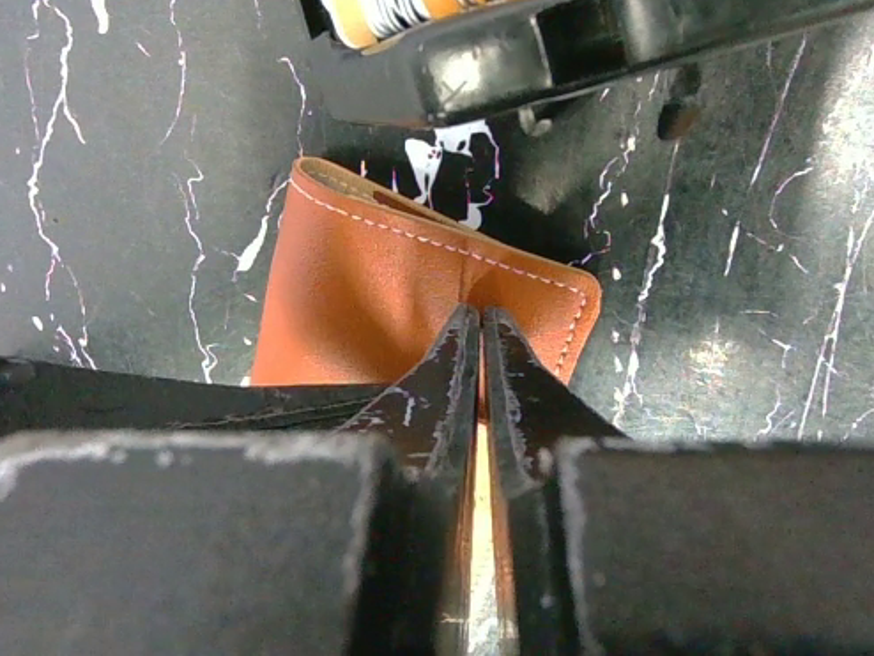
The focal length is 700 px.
What's the along-axis gap between the gripper tips and the small brown leather-like folding wallet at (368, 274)? [cm] Number only.
1.2
Relative to the gripper, how far over to the left or right is the small brown leather-like folding wallet? [cm] Number only. Use signs: + is right.
-2.5
